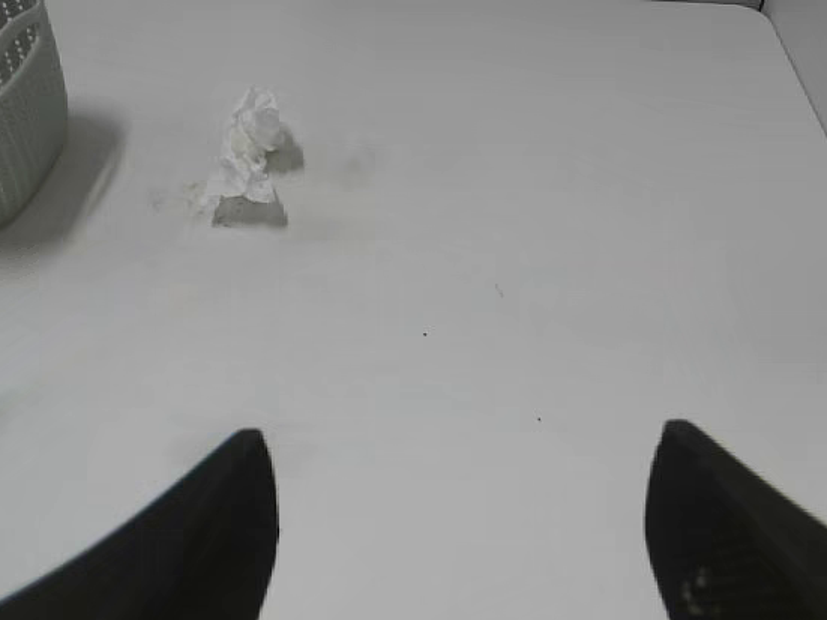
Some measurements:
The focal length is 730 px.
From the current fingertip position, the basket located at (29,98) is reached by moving 23.9 centimeters left, 2.1 centimeters up and 34.1 centimeters forward.
